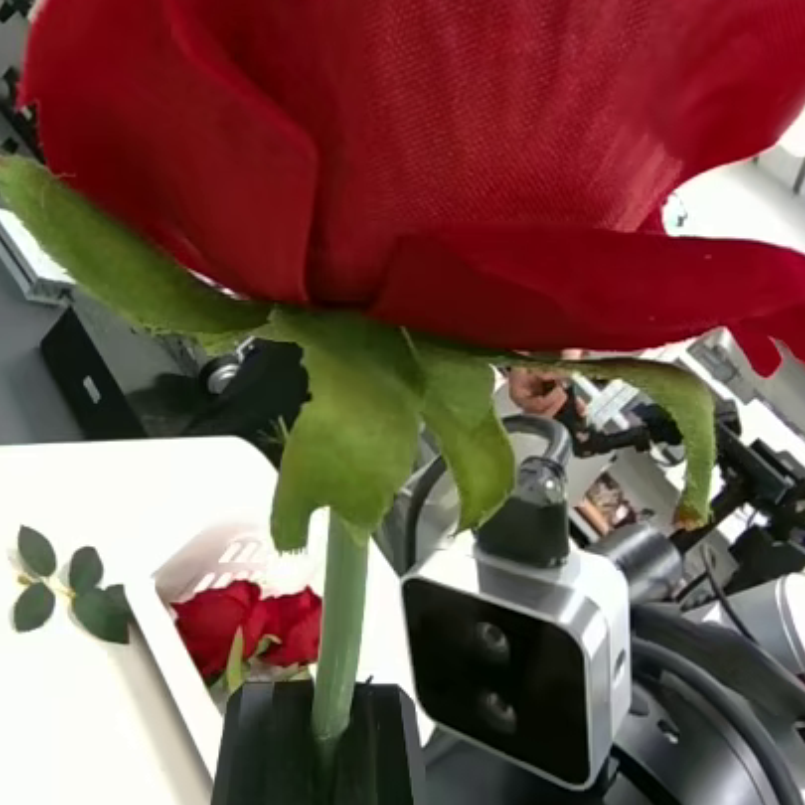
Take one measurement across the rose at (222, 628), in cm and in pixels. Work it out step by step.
True span ≈ 7.1 cm
Edges: (185, 644), (268, 610)
Apparent span = √((268 − 185)² + (644 − 610)²) = 90 px
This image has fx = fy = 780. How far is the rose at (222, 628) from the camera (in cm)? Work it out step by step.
Depth = focal length × true span ÷ apparent span = 780 × 7.1 ÷ 90 = 61.5 cm
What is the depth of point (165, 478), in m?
0.858
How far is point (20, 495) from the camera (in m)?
0.672
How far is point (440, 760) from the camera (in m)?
0.201
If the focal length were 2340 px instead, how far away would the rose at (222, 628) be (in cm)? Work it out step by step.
Depth = focal length × true span ÷ apparent span = 2340 × 7.1 ÷ 90 = 184.6 cm
